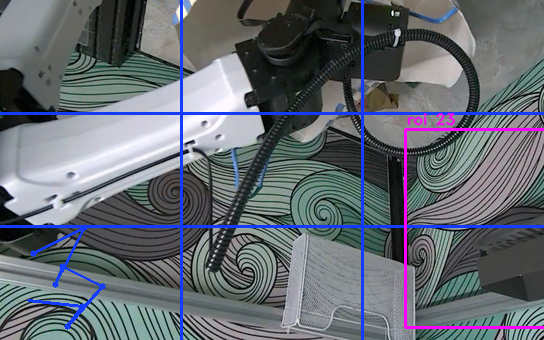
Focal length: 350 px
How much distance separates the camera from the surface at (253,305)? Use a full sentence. The surface at (253,305) lies at roughly 27.7 inches from the camera.
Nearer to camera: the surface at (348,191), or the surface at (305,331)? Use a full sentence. Comparing the surface at (348,191) and the surface at (305,331), the smaller distance from the camera belongs to the surface at (305,331).
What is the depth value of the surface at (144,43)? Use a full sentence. Along the camera's viewing axis, the surface at (144,43) is 29.3 inches out.
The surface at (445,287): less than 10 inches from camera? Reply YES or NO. NO.
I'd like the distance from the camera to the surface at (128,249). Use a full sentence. As far as I can tell, the surface at (128,249) is 27.5 inches from the camera.
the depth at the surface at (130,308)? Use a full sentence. From the viewpoint of this photo, the surface at (130,308) is 26.1 inches away.
